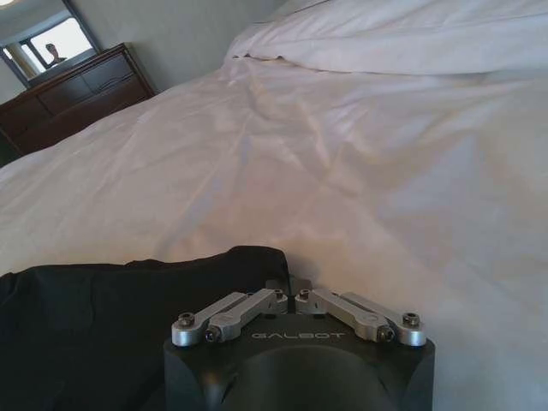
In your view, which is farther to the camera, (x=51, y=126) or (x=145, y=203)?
(x=51, y=126)

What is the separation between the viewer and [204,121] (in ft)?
1.926

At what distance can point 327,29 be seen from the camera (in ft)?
1.764

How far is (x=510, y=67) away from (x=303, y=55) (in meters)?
0.429

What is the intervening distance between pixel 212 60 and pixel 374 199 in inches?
127.65

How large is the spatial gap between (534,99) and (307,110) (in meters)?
0.261

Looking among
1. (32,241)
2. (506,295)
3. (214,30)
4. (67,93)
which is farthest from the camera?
(214,30)

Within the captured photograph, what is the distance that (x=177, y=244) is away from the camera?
316 millimetres

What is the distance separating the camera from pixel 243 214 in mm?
312

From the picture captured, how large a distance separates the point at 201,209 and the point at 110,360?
0.169m

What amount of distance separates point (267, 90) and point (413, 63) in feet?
0.965

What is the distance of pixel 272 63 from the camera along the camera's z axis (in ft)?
2.625

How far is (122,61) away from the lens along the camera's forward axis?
249.8 cm

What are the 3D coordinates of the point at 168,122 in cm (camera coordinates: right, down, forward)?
(-19.9, -16.9, 65.7)

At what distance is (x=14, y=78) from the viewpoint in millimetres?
2723

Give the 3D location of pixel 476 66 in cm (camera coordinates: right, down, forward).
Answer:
(19.6, -13.4, 31.4)

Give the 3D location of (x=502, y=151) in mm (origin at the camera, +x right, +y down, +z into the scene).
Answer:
(152, -37, 218)

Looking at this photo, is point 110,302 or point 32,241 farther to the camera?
point 32,241

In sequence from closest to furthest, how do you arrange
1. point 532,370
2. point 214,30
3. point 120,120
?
point 532,370 < point 120,120 < point 214,30

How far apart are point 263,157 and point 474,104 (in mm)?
217

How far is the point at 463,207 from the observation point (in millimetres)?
190

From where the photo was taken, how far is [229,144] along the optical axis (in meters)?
0.466

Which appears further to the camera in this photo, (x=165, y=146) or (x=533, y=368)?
(x=165, y=146)
